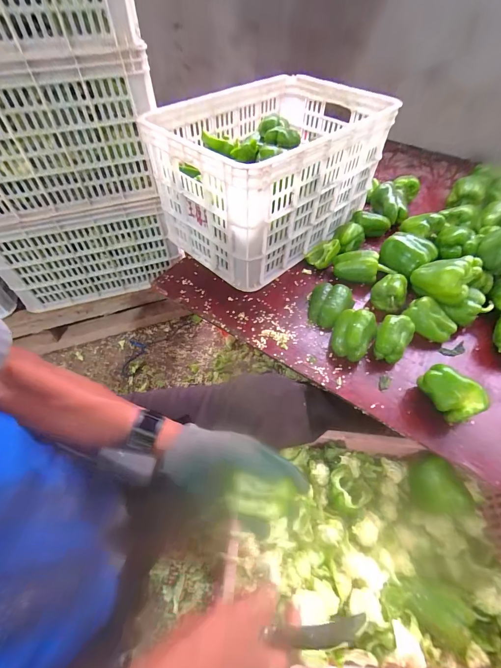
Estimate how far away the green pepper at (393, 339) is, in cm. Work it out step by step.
Opposite edges: (402, 314), (386, 363)
Actual span ≈ 10.1 cm
Apparent span = √((402 - 386)² + (363 - 314)²) = 52 px
Focal length ≈ 300 px
Distance from the camera = focal length × actual span / apparent span = 300 × 10.1 / 52 = 58.3 cm
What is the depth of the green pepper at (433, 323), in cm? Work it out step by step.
Opposite edges: (412, 301), (447, 341)
Actual span ≈ 11.1 cm
Apparent span = √((447 - 412)² + (341 - 301)²) = 53 px
Distance from the camera = focal length × actual span / apparent span = 300 × 11.1 / 53 = 62.8 cm
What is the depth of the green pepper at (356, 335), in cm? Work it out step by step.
Opposite edges: (353, 308), (353, 362)
Actual span ≈ 10.7 cm
Apparent span = 362 - 308 = 54 px
Distance from the camera = focal length × actual span / apparent span = 300 × 10.7 / 54 = 59.4 cm
